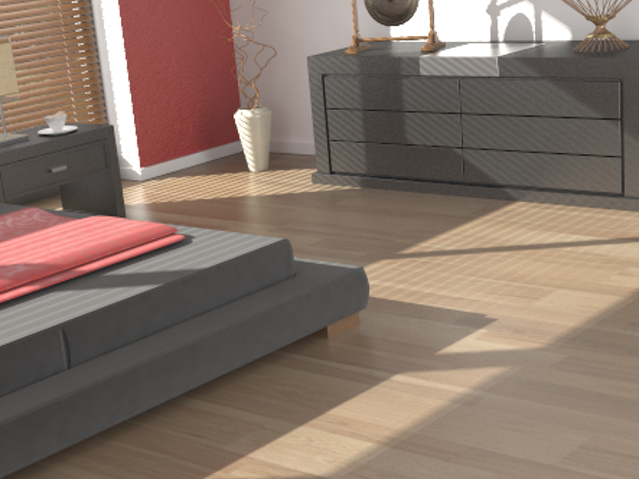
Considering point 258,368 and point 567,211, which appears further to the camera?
point 567,211

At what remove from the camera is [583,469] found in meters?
2.93

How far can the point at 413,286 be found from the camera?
4.44 metres

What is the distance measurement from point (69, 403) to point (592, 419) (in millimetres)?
1311

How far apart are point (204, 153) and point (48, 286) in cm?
338

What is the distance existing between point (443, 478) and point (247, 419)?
666mm

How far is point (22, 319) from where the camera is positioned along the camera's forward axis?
11.2ft

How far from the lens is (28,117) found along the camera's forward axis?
633 cm

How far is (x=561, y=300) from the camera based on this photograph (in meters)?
4.15

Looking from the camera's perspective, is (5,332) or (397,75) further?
(397,75)

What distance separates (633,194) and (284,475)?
2.64 meters

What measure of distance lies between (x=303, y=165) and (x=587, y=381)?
3.45 meters

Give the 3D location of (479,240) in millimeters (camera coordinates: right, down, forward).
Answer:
(616, 5, 4958)

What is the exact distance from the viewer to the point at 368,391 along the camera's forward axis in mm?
3515

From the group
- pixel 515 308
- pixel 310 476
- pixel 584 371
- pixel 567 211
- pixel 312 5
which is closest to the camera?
pixel 310 476

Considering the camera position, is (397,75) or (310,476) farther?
(397,75)

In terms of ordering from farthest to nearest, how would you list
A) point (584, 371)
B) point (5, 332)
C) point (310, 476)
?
point (584, 371), point (5, 332), point (310, 476)

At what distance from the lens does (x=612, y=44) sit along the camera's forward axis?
5503 millimetres

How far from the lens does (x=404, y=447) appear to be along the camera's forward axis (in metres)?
3.13

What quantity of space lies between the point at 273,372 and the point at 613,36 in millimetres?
2470

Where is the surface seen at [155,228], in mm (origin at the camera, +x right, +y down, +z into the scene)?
(-526, -33, 4087)

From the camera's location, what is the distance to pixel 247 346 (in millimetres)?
3655

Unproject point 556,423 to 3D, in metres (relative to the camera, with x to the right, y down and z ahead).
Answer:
(0.59, 0.46, 3.19)
